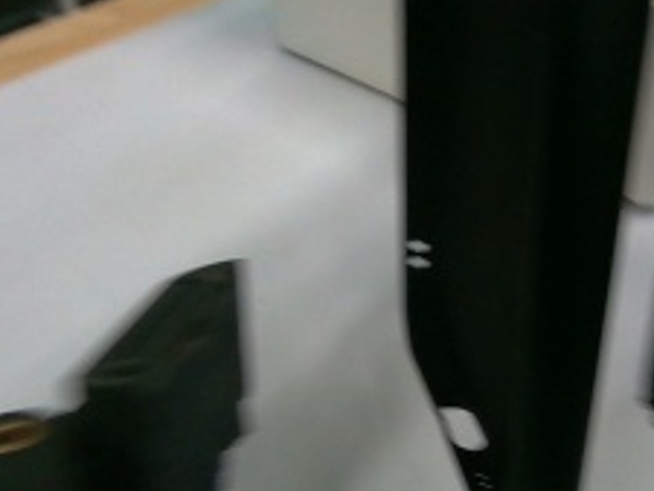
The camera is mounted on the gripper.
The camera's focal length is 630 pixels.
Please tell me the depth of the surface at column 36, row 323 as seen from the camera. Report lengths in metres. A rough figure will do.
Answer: about 0.26 metres
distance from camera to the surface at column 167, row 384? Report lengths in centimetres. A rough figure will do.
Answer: about 7 centimetres
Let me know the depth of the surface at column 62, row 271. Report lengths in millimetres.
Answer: about 277 millimetres
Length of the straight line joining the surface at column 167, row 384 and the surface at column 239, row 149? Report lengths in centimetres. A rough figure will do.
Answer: about 28 centimetres
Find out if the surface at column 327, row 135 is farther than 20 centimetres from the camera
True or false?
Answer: true
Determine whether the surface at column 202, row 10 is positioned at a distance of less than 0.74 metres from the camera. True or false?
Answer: true
